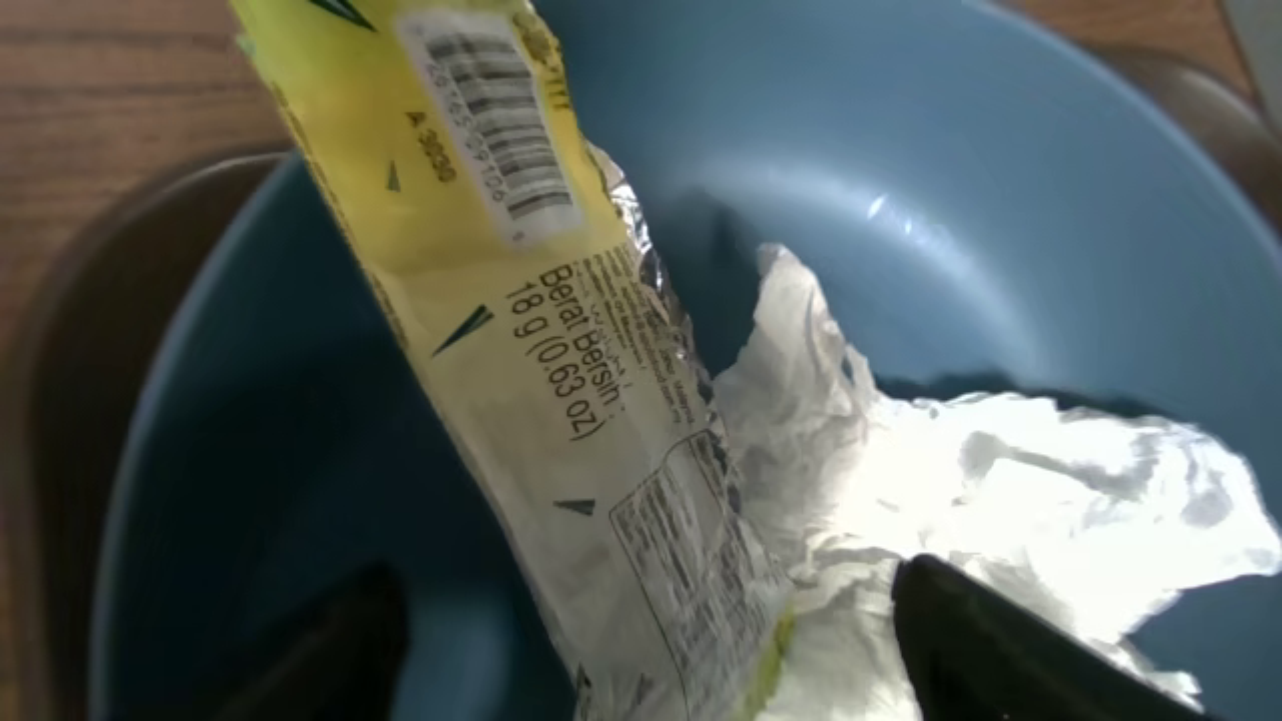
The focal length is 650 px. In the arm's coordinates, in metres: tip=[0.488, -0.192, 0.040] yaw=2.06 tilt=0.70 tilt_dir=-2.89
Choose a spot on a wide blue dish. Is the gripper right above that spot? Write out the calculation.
Wide blue dish: pixel (892, 133)
Going straight down, the gripper lands at: (639, 592)
Offset right in the image ≈ 0.052 m
Offset up in the image ≈ 0.085 m
Image right, in the arm's axes = (cos(yaw), sin(yaw)) = (cos(2.06), sin(2.06)) = (-0.470, 0.883)
Image up, in the arm's axes = (-sin(yaw), cos(yaw)) = (-0.883, -0.470)
Move = offset right × image right + offset up × image up = 0.052 × (-0.470, 0.883) + 0.085 × (-0.883, -0.470) = (-0.099, 0.006) m
New position = tip + move = (0.488, -0.192) + (-0.099, 0.006) = (0.389, -0.186) m
Distance to move = √((-0.099)² + 0.006²) = 0.099 m
Lined up (within 0.02 m)? 0.099 ≥ 0.02, so no
